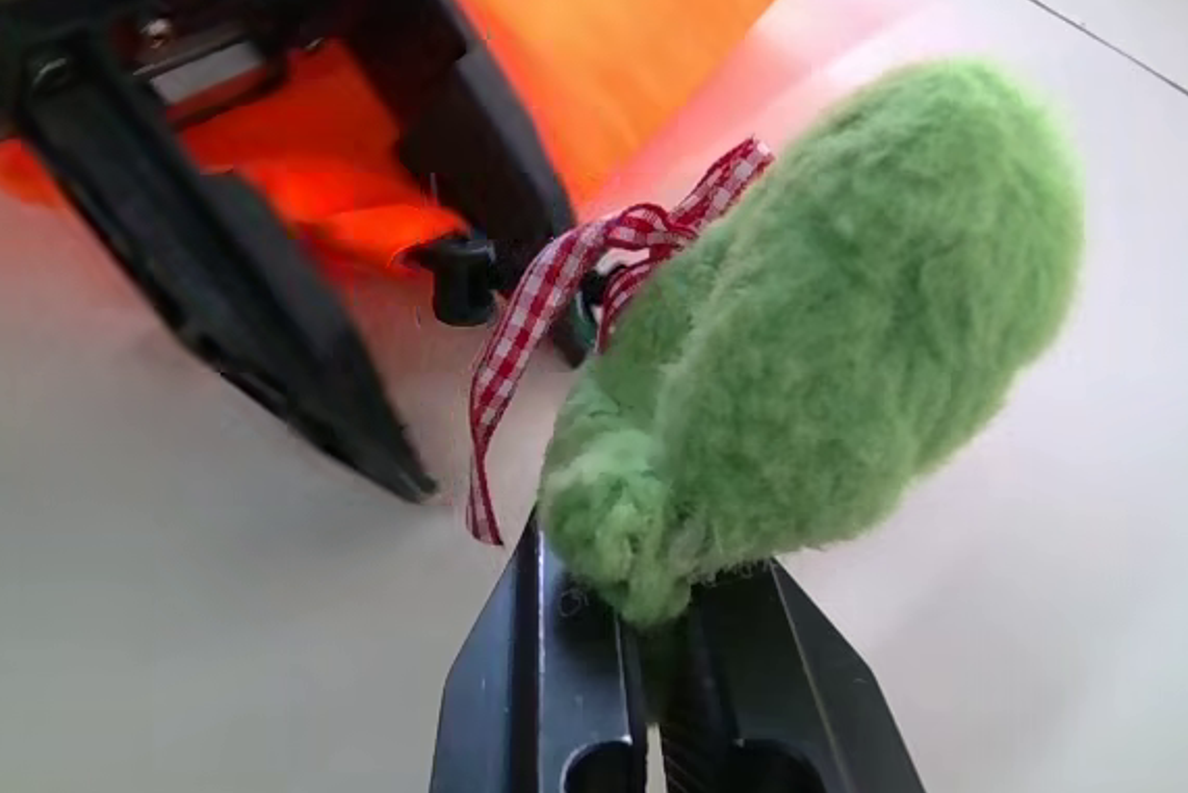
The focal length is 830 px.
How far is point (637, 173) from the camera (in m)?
0.179
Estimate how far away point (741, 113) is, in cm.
19.6
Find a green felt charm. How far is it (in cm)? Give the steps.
Pixel: (847, 348)
Endpoints: (577, 575), (1057, 126)
Size in the image = √((1057 − 577)² + (575 − 126)²) = 657 px
Physical size ≈ 4.7 cm
Distance = focal length × physical size / size in the image = 830 × 4.7 / 657 = 5.9 cm
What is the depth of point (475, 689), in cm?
6.4
